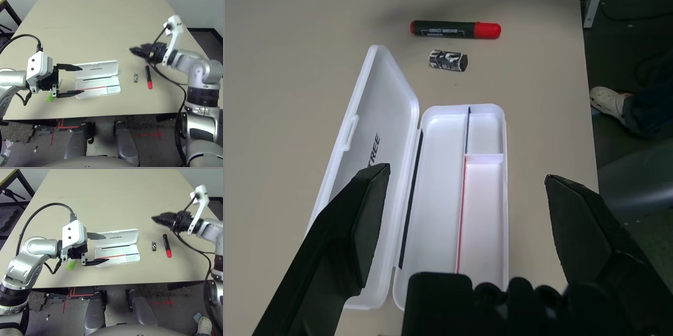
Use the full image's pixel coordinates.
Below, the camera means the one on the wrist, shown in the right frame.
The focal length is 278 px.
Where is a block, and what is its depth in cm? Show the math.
Location: (449, 61)
Edge pixels: (428, 58), (467, 63)
Size in the image = sqrt((467 - 428)^2 + (63 - 58)^2) = 39 px
Actual size ≈ 4.8 cm
Depth = focal length * actual size / size in the image = 278 * 4.8 / 39 = 34.2 cm
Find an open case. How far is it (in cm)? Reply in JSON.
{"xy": [484, 211], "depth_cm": 23.7}
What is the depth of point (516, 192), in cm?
24.4
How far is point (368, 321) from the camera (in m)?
0.209
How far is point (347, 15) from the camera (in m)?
0.454
